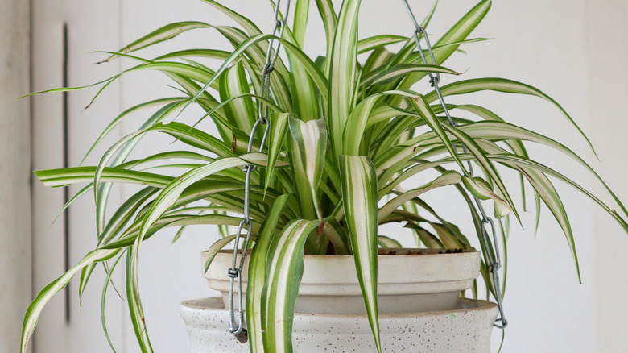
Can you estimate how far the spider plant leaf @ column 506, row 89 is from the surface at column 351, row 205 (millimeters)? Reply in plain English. Straight-line distance, the surface at column 351, row 205 to the spider plant leaf @ column 506, row 89: 184 millimeters.
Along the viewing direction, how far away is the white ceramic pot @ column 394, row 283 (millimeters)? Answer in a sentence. The white ceramic pot @ column 394, row 283 is at a depth of 508 millimeters.
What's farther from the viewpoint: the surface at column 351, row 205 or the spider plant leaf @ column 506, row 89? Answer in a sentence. Of the surface at column 351, row 205 and the spider plant leaf @ column 506, row 89, the more remote from the camera is the spider plant leaf @ column 506, row 89.
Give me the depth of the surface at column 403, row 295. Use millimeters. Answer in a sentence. From the lens, the surface at column 403, row 295 is about 520 millimeters away.
